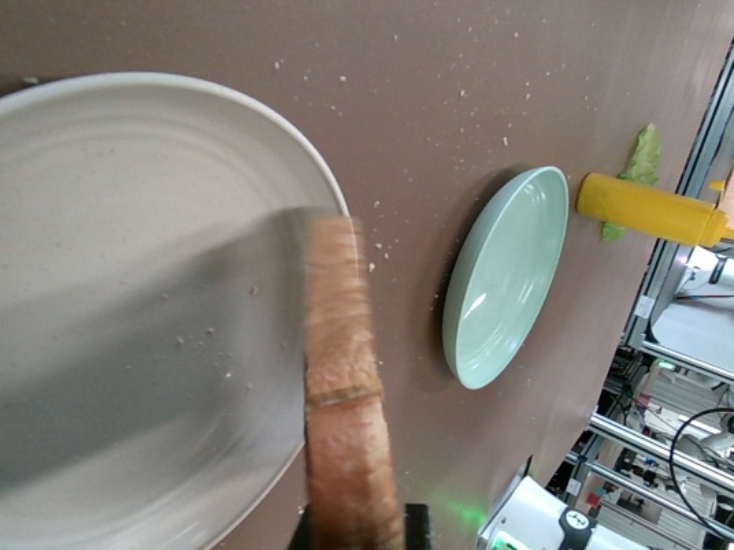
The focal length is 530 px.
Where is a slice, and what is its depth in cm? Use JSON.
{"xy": [347, 452], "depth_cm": 12.5}
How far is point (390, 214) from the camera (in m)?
0.316
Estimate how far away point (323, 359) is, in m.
0.140
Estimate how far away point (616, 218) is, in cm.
61.8
